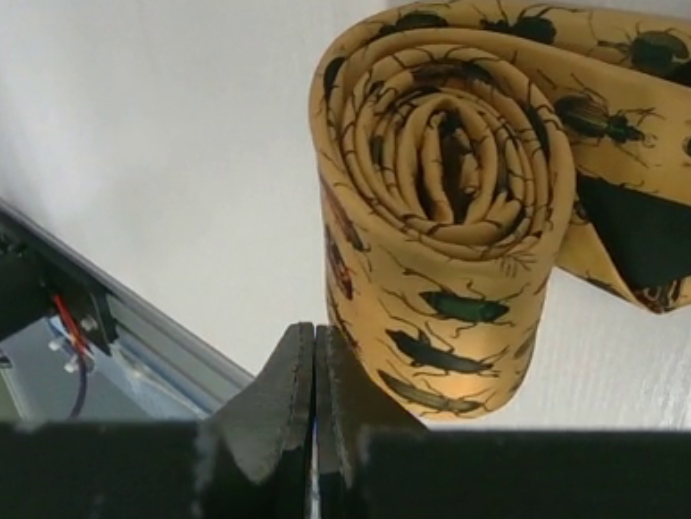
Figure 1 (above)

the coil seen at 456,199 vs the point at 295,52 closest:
the coil seen at 456,199
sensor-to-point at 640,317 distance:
8.6 inches
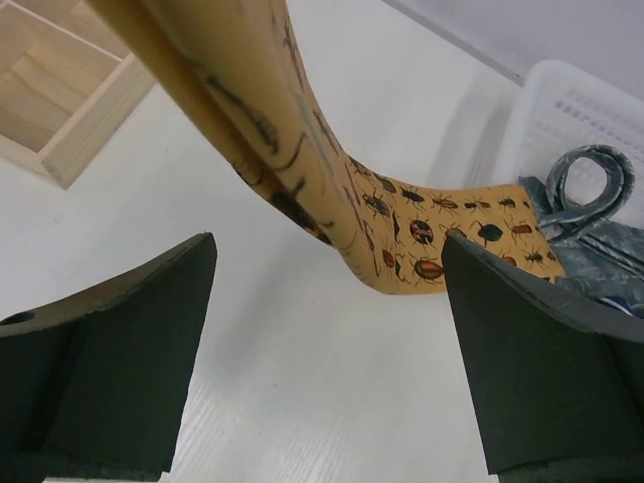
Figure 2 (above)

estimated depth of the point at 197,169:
16.6 inches
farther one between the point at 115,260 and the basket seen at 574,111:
the basket seen at 574,111
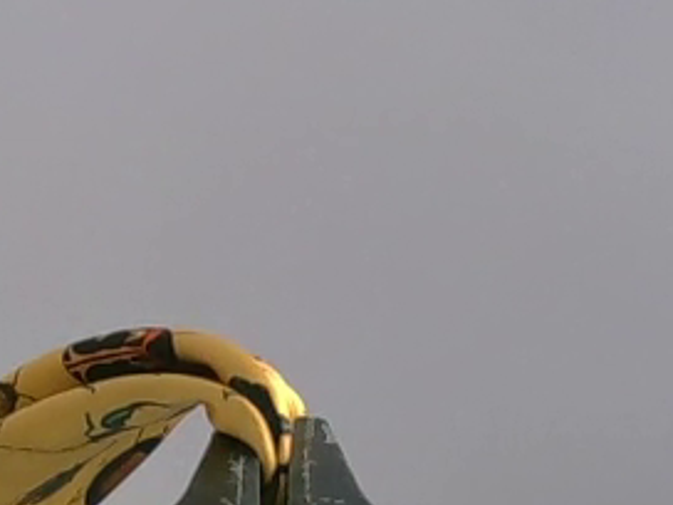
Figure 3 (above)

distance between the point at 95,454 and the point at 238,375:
1.3 inches
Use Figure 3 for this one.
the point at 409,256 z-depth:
30.0 inches
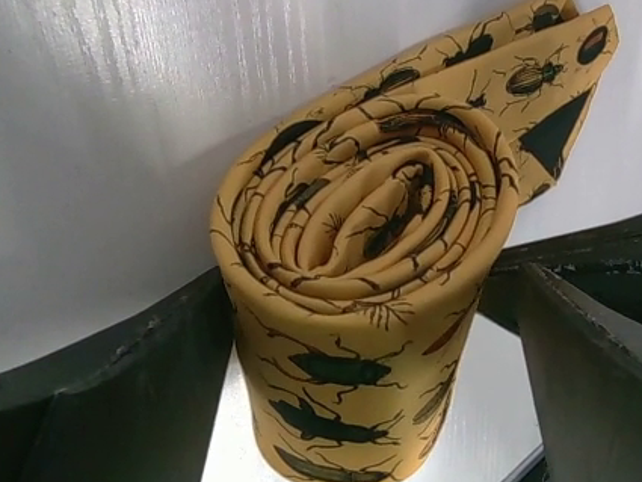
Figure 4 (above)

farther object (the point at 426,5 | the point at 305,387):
the point at 426,5
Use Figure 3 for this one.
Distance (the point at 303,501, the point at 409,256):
26.1 inches
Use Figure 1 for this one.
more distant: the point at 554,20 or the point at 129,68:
the point at 129,68
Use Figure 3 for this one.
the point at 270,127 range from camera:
30.4 inches
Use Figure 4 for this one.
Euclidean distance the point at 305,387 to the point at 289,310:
0.9 inches
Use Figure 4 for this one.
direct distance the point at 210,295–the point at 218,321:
0.3 inches
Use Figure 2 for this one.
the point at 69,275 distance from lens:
13.5 inches
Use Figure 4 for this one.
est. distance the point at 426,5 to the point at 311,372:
4.1 inches
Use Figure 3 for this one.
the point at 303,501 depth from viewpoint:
4.1 inches
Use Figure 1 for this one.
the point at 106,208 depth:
17.5 inches
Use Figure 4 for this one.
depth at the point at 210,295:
5.1 inches
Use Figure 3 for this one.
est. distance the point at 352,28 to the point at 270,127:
3.9 inches
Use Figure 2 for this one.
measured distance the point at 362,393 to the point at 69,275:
11.2 inches
